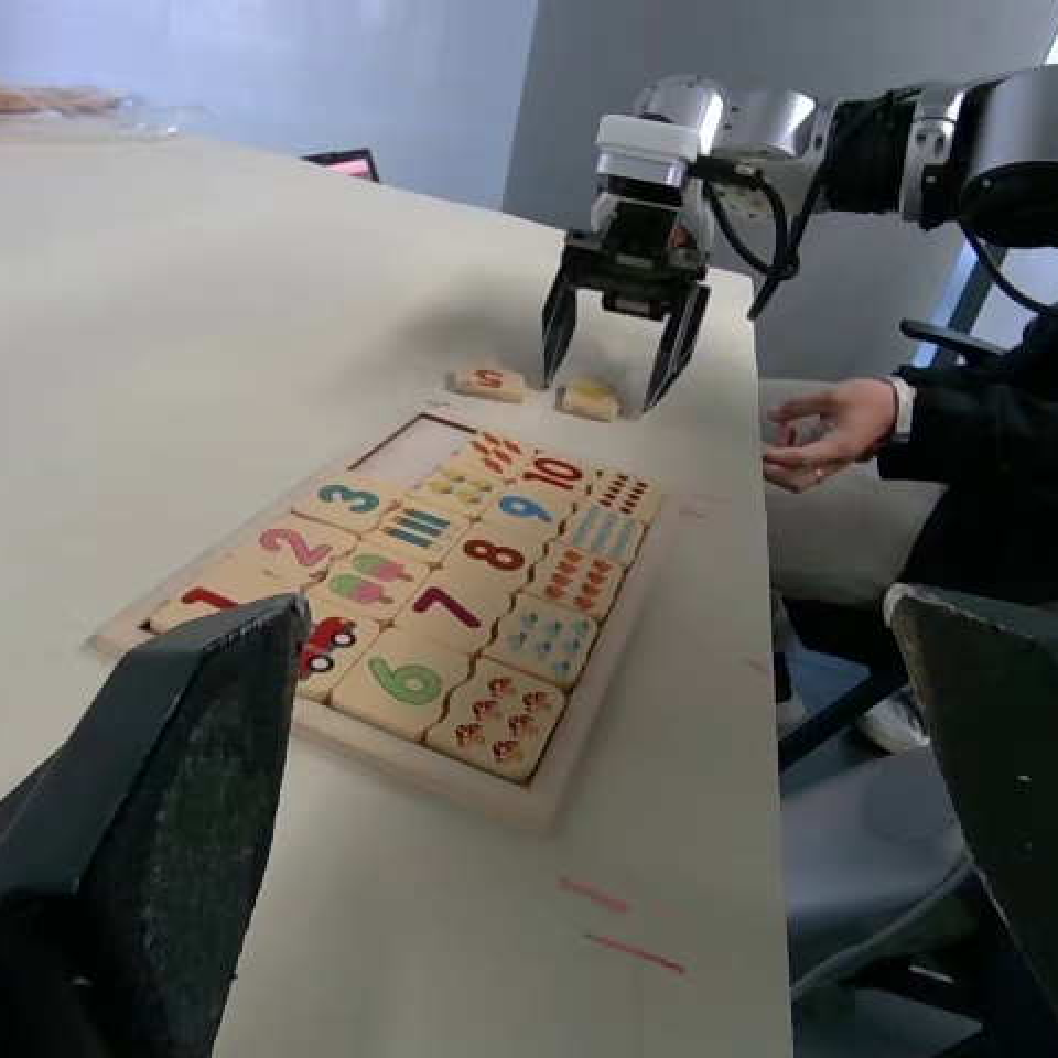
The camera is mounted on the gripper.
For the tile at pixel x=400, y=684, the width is 2.6 centimeters.
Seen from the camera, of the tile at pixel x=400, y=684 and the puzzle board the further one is the puzzle board.
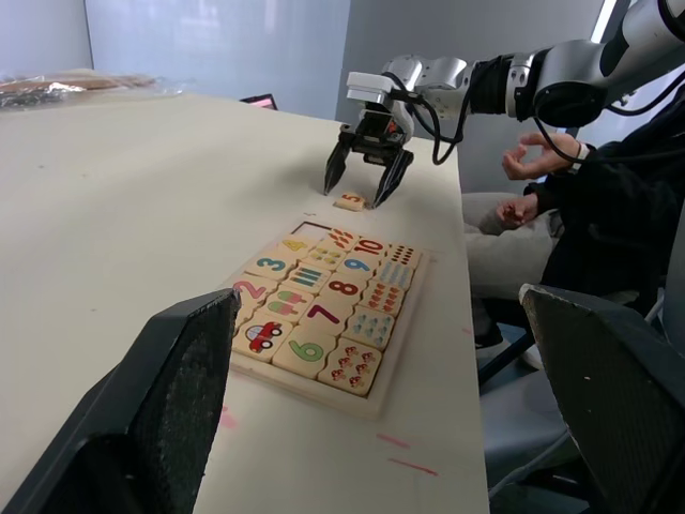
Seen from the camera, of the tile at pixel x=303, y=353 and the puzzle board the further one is the puzzle board.
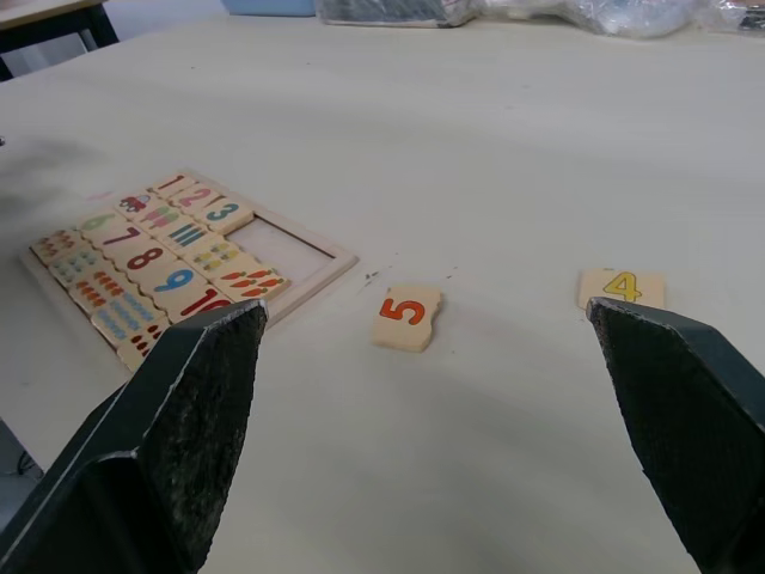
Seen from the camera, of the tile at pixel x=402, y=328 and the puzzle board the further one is the puzzle board.
